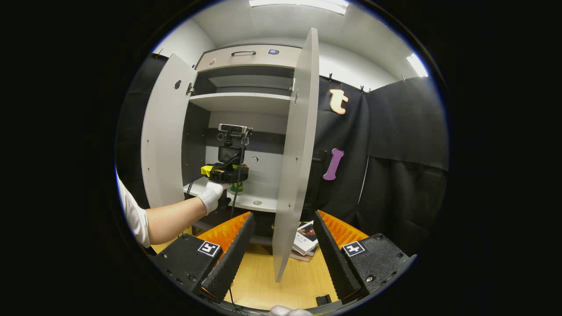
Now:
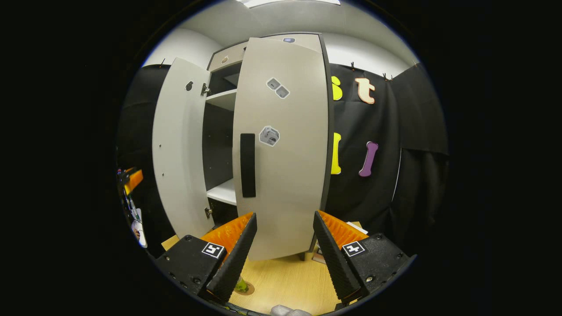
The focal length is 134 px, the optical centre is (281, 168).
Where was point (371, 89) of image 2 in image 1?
[344, 101]
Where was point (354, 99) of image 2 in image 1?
[324, 109]
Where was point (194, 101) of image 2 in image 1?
[179, 99]
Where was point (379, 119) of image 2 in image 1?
[347, 128]
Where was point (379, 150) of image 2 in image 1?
[344, 157]
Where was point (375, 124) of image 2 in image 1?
[343, 133]
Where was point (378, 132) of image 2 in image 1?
[345, 141]
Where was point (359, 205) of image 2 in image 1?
[324, 207]
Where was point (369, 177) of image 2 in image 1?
[334, 181]
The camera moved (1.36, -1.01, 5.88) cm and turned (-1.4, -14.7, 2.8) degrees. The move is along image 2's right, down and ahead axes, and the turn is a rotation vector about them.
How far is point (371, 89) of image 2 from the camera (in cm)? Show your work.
In image 1: (344, 101)
Lens distortion: too large to triangulate
Depth ≈ 72.2 cm
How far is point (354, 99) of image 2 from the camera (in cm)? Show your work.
In image 1: (324, 109)
Lens distortion: too large to triangulate
Depth ≈ 80.1 cm
